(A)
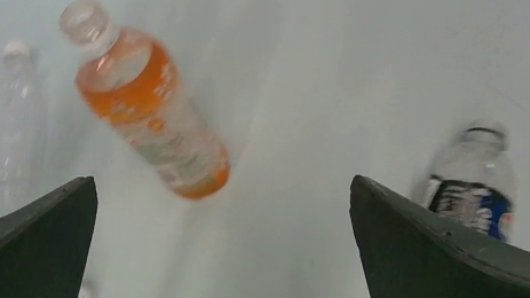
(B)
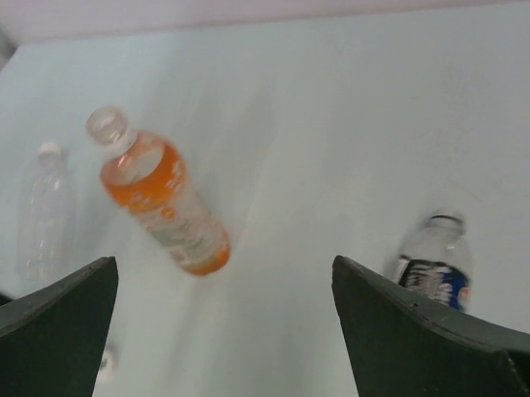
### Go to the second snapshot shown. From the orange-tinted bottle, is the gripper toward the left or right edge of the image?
right

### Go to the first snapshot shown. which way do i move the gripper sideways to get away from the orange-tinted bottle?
right

